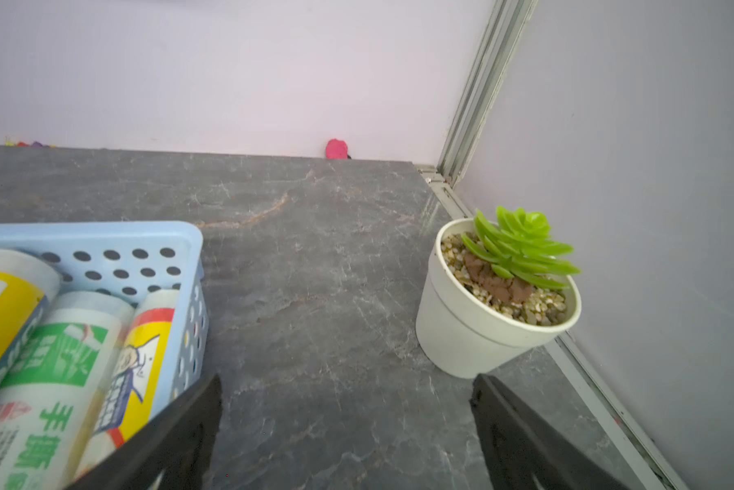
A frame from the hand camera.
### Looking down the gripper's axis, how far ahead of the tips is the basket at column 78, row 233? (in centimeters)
about 7.8 centimeters

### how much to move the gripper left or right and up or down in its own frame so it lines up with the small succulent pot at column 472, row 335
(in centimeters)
8.0 centimeters to the right, then 3.8 centimeters down

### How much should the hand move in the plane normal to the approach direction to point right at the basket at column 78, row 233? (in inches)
6.1 inches to the left, then 0.8 inches up

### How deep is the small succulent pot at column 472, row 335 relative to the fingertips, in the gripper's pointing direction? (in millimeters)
about 66 millimeters

